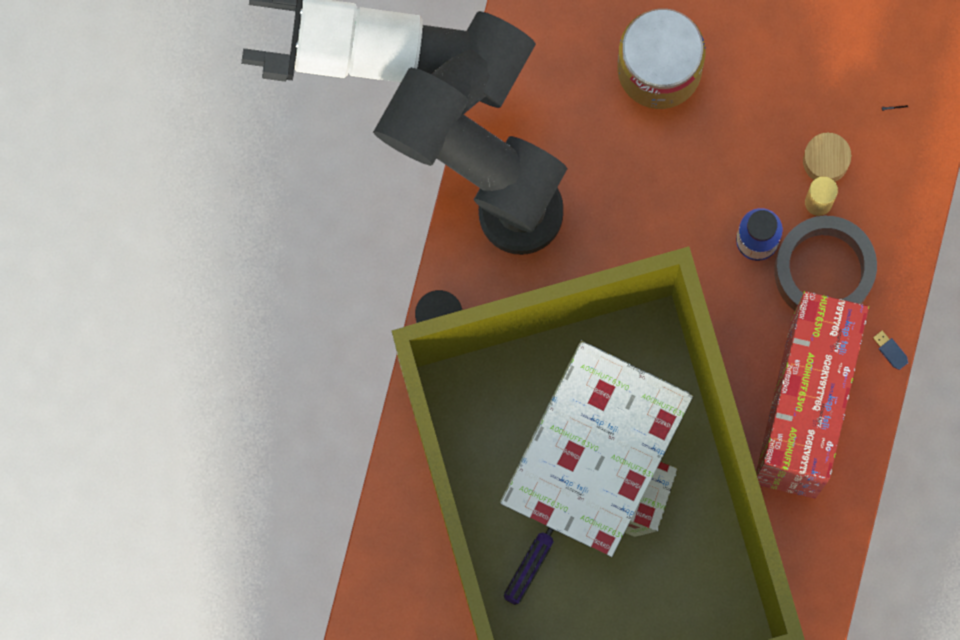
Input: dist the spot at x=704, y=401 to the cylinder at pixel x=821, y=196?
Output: roughly 0.24 m
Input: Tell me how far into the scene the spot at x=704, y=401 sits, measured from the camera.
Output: roughly 4.24 m
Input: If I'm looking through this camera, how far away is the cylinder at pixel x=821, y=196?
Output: roughly 4.21 m
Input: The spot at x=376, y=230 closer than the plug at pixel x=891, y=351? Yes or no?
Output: no
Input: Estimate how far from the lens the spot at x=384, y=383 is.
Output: roughly 4.91 m
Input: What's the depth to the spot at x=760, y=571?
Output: roughly 4.13 m
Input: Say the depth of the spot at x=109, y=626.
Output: roughly 4.87 m
